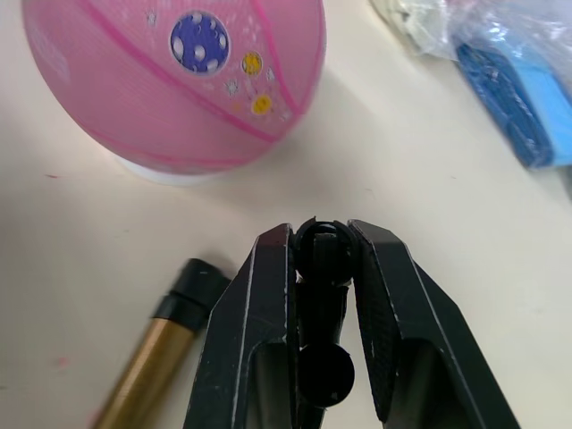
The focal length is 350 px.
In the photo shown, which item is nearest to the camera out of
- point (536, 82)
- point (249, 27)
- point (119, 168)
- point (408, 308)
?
point (408, 308)

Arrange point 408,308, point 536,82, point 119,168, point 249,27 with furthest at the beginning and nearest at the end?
1. point 536,82
2. point 119,168
3. point 249,27
4. point 408,308

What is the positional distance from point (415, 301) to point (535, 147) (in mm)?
450

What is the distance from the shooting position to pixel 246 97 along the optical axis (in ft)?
0.61

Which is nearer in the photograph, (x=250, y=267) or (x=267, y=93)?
(x=250, y=267)

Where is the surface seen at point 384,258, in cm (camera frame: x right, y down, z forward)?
(2.1, 1.1, 7.5)

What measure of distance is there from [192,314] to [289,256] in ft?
0.50

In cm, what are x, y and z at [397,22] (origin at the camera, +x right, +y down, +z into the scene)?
(14.3, -24.3, 44.5)

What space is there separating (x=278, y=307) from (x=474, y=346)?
35 mm

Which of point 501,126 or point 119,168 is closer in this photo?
point 119,168

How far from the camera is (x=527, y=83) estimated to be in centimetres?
42.6

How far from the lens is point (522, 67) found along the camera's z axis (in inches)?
17.27

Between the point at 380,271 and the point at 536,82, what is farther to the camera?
the point at 536,82

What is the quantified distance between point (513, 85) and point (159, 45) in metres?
0.45

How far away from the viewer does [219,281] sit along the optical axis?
0.22 meters

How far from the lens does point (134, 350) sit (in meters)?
0.22

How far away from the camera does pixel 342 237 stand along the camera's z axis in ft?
0.30

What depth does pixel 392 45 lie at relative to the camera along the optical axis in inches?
18.47

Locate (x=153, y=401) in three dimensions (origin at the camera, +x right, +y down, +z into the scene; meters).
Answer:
(-0.077, 0.111, 0.198)

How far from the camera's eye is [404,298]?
65 millimetres

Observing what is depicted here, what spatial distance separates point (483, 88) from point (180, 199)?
41.3 cm

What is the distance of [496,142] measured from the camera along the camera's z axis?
44.5 cm

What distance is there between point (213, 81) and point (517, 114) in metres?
0.41
